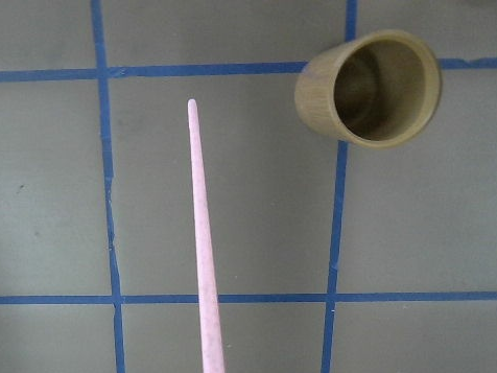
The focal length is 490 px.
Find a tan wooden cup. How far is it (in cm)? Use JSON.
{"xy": [368, 93], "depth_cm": 45.4}
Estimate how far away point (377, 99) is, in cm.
44.4
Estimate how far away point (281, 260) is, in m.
0.525
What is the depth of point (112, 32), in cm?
46.2
